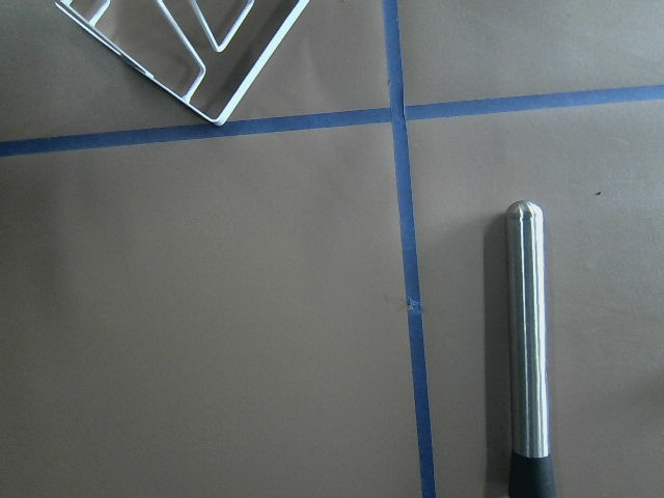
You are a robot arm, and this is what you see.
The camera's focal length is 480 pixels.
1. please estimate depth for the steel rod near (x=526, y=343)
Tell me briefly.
324 millimeters.
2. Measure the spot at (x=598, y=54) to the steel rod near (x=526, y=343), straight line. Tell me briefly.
Just about 205 millimeters.
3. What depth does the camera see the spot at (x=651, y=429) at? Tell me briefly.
Maybe 347 millimeters.
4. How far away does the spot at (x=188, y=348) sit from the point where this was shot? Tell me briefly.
Maybe 333 millimeters.
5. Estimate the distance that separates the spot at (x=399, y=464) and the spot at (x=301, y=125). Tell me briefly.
Looks like 247 millimeters.
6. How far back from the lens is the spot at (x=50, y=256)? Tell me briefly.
Approximately 327 millimeters.
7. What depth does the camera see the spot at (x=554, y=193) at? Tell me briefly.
336 millimeters, roughly.
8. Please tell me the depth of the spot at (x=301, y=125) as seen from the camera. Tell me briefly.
Depth: 328 millimeters.
